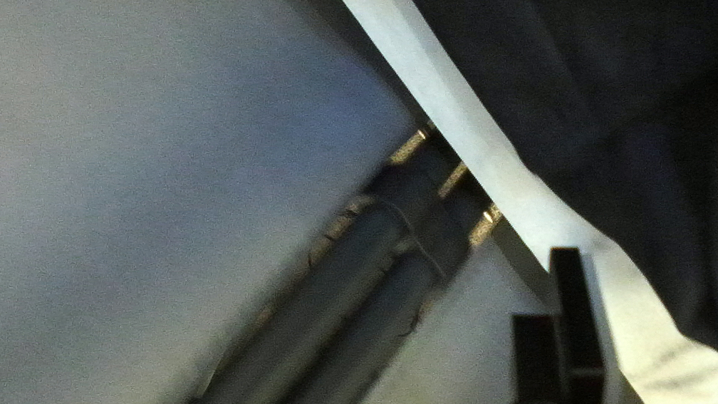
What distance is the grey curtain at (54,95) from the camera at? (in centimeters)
22.5 centimeters
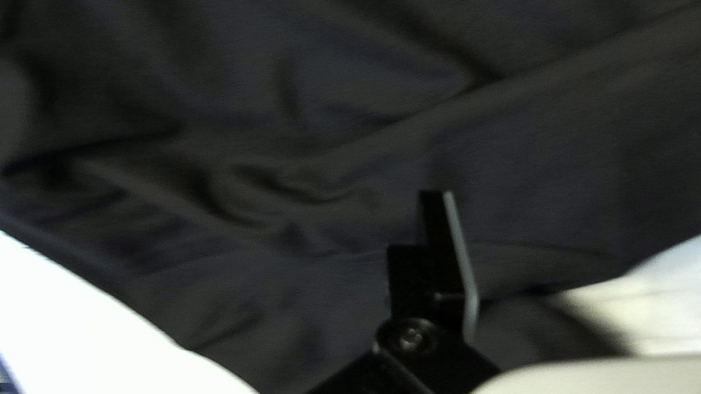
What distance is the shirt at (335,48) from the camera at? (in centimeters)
24.7 centimeters
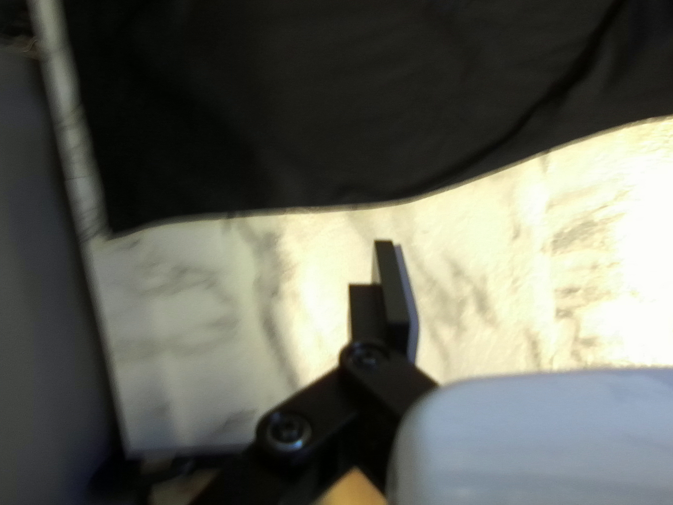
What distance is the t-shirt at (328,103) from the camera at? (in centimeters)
46.8 centimeters
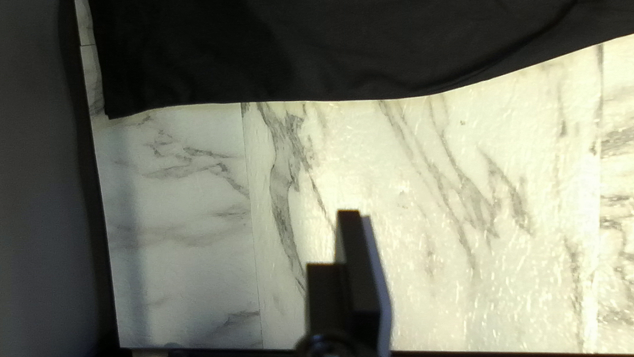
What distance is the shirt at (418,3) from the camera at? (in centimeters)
53.9 centimeters
